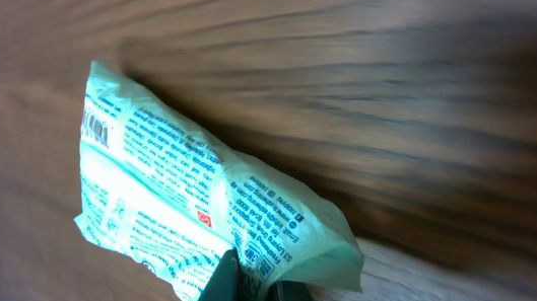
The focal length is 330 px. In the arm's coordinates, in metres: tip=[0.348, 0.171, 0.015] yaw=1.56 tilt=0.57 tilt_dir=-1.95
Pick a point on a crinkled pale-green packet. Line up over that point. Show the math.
Crinkled pale-green packet: at (184, 200)
Going straight down, the gripper lands at: (294, 233)
Error right in the picture ≈ -0.029 m
Error up in the picture ≈ 0.015 m
Picture right, in the arm's axes = (cos(yaw), sin(yaw)) = (cos(1.56), sin(1.56)) = (0.011, 1.000)
Picture up, in the arm's axes = (-sin(yaw), cos(yaw)) = (-1.000, 0.011)
Move = error right × picture right + error up × picture up = -0.029 × (0.011, 1.000) + 0.015 × (-1.000, 0.011) = (-0.015, -0.029) m
Goal = tip + move = (0.348, 0.171) + (-0.015, -0.029) = (0.333, 0.142) m
Distance to move = √((-0.015)² + (-0.029)²) = 0.033 m
Already lined up (within 0.02 m)? 0.033 ≥ 0.02, so no
